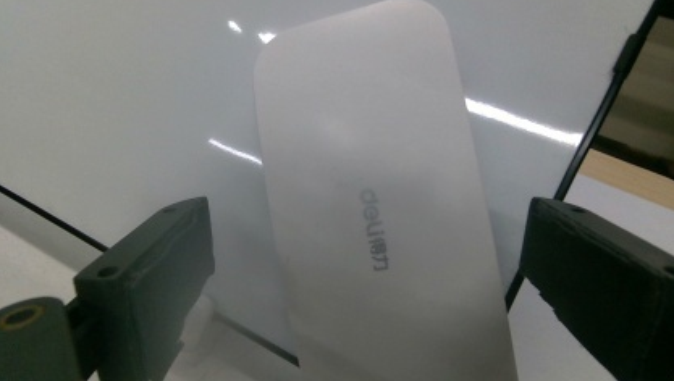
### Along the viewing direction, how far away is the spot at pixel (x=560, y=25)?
Its depth is about 0.11 meters.

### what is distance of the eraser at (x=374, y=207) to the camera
The depth is 0.11 meters.

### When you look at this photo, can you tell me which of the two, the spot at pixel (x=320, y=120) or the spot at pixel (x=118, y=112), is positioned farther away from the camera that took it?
the spot at pixel (x=118, y=112)

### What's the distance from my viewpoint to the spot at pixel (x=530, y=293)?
About 0.21 meters.

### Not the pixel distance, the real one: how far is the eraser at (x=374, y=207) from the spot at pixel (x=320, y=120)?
I'd say 0.03 meters.

